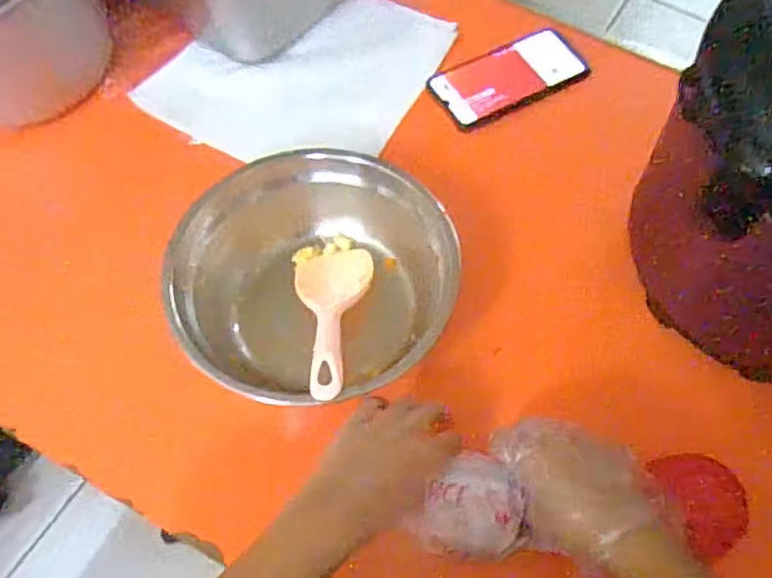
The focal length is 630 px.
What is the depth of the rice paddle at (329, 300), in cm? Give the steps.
Opposite edges: (331, 242), (336, 398)
True span across the line of sight ≈ 12.9 cm
Apparent span = sqrt((336 - 331)^2 + (398 - 242)^2) = 156 px
Depth = focal length * true span / apparent span = 630 * 12.9 / 156 = 52.1 cm
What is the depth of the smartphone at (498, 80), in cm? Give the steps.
Opposite edges: (442, 107), (572, 48)
True span across the line of sight ≈ 15.4 cm
Apparent span = sqrt((572 - 442)^2 + (107 - 48)^2) = 143 px
Depth = focal length * true span / apparent span = 630 * 15.4 / 143 = 67.8 cm
